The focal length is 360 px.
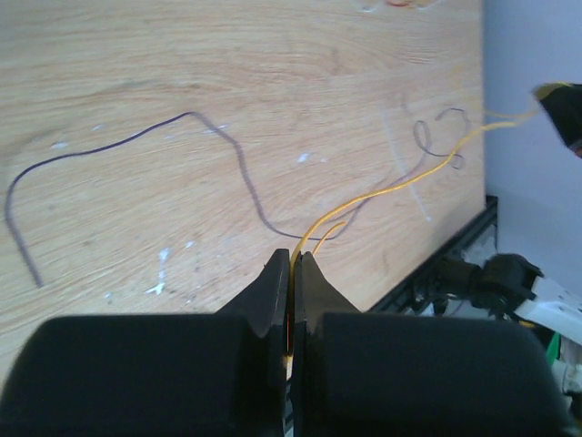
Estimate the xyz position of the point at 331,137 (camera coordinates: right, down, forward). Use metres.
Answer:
(0.048, -0.098, 0.426)

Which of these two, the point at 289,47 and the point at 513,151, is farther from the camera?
the point at 513,151

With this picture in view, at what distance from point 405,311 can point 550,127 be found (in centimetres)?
49.3

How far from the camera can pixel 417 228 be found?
59.8cm

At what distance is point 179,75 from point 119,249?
0.149 metres

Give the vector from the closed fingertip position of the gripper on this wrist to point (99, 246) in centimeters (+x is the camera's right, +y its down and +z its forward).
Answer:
(-13.8, 0.2, 11.5)

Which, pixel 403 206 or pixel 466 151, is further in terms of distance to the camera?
pixel 466 151

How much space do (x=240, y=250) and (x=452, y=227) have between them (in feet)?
1.627

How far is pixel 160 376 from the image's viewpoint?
0.031m

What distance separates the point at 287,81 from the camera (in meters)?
0.371

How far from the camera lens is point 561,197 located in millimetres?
748

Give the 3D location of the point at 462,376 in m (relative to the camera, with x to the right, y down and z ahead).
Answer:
(0.015, 0.014, 0.030)

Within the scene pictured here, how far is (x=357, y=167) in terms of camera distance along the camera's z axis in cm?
46.7

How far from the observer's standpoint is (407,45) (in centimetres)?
51.5

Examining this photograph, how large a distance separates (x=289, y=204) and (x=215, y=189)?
9.4cm

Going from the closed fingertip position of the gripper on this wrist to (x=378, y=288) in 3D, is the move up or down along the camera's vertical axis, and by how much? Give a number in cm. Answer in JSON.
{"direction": "down", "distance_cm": 8.5}

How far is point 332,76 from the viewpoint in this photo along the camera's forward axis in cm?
41.5

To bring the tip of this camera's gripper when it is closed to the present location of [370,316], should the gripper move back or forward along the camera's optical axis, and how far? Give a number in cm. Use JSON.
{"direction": "back", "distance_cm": 11.5}

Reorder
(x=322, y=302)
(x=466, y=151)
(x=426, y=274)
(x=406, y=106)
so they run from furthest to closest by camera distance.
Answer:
(x=466, y=151), (x=426, y=274), (x=406, y=106), (x=322, y=302)

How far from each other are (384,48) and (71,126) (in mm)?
398

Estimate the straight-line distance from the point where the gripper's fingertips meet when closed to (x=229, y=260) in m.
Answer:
0.206

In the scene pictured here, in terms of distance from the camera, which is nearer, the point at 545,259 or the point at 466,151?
the point at 466,151

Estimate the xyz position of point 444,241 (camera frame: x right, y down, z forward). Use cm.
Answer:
(29.0, 4.2, 67.4)

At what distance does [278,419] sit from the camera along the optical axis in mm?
79

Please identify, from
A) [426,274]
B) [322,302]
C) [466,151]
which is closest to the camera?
[322,302]

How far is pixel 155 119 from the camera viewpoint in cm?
28.3

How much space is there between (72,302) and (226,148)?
6.97 inches
